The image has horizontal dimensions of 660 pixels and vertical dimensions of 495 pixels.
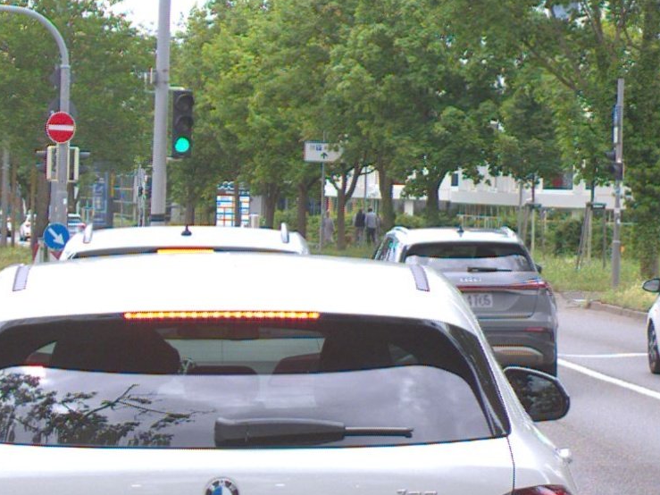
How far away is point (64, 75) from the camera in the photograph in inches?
2535

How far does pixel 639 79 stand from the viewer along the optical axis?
64.5 m

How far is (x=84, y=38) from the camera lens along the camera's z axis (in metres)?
65.8

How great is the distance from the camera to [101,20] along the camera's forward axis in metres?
65.9

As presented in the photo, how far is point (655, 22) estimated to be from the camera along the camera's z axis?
211 ft

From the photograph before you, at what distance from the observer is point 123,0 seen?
217 feet

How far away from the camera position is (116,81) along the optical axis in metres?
65.3

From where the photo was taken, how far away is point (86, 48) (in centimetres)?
6664
